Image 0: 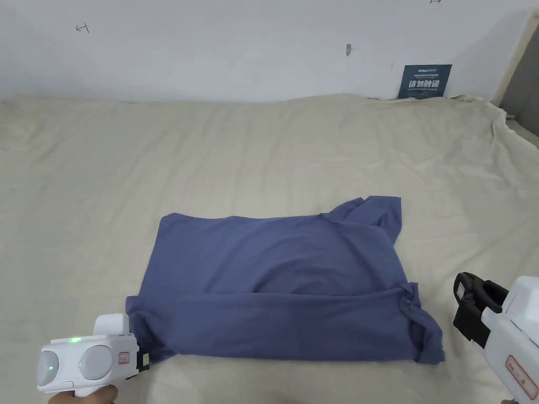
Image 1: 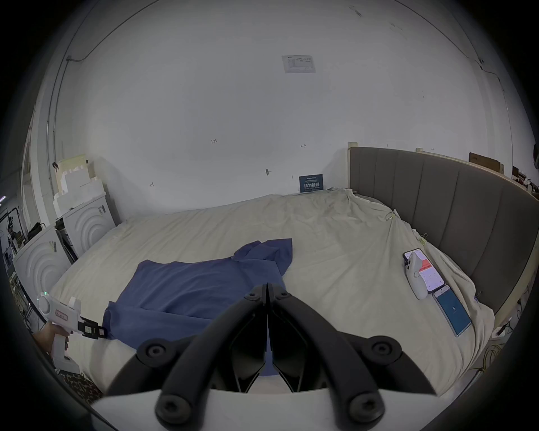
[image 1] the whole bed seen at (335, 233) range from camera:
21.9 inches
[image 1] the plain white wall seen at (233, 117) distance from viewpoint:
36.7 inches
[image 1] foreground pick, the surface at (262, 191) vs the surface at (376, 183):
The surface at (376, 183)
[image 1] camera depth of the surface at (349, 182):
40.1 inches
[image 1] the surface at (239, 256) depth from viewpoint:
18.5 inches
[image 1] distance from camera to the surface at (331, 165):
42.4 inches
